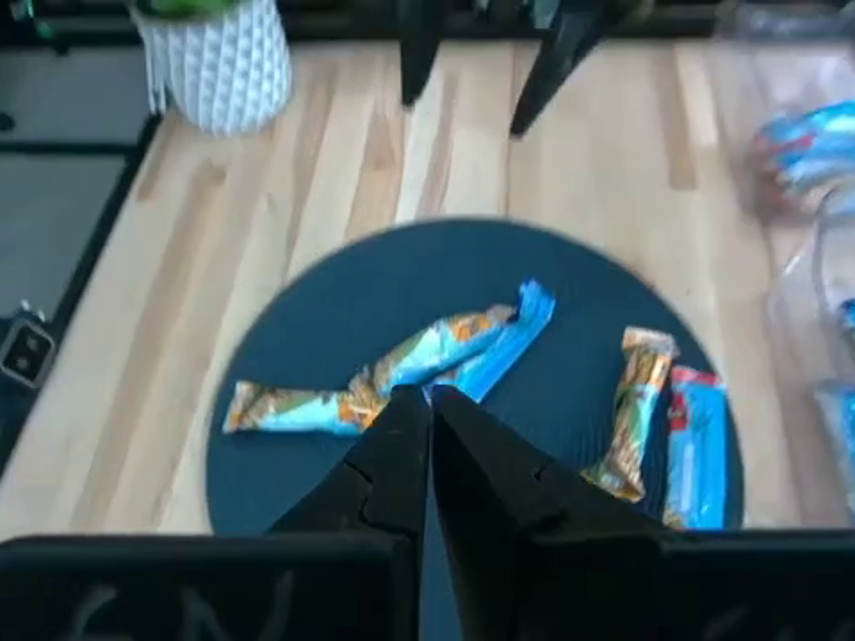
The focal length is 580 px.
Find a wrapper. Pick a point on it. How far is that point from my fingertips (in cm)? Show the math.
Where the fingertips would meet: at (438, 413), depth ≈ 10.9 cm
Wrapper: at (697, 415), depth ≈ 38.4 cm
Ahead = object depth − fingertip depth = 38.4 − 10.9 = 27.5 cm
Right of the fingertips ≈ 19.9 cm
Down from the fingertips ≈ 4.9 cm
Straight-line distance = √(ahead² + right² + down²) = √(27.5² + 19.9² + 4.9²) = 34.3 cm
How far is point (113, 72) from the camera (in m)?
2.077
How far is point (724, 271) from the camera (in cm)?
46.3
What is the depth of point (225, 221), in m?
0.549
